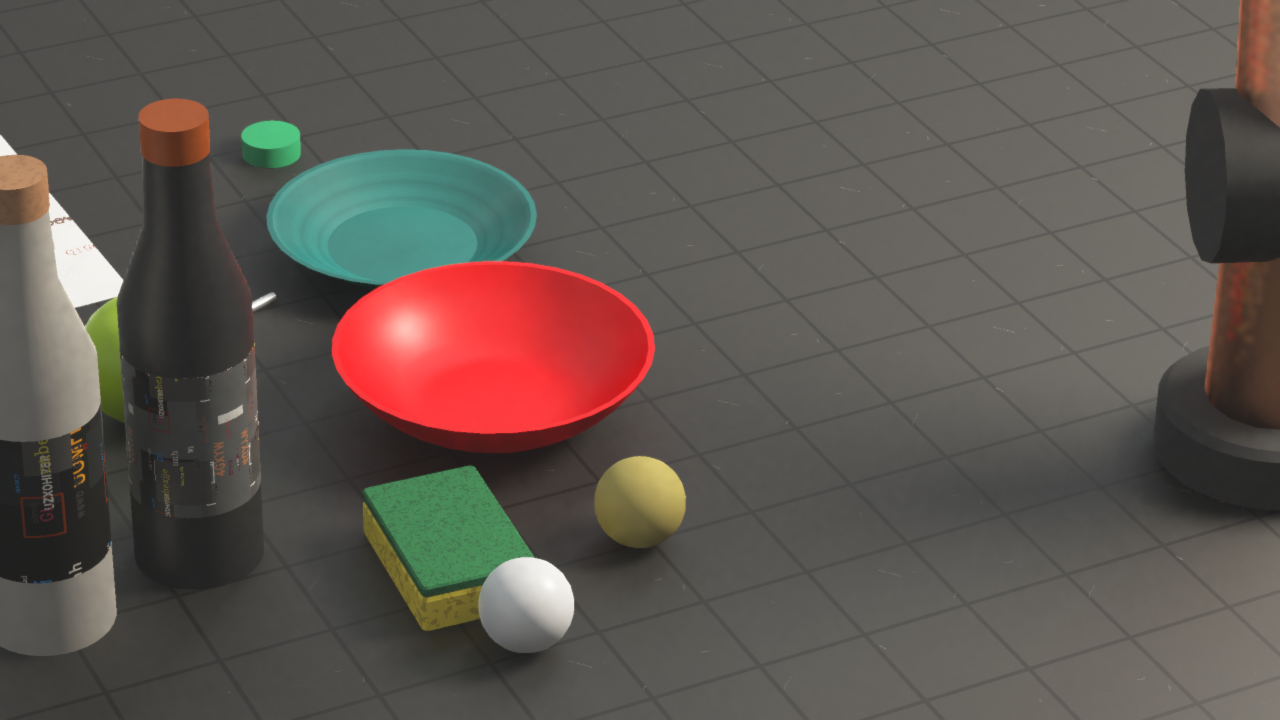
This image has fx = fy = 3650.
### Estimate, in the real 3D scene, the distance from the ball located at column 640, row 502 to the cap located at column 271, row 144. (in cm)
42 cm.

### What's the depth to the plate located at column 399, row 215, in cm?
196 cm.

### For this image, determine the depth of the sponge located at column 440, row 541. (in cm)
167 cm.

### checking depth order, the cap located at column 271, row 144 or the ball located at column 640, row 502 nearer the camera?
The ball.

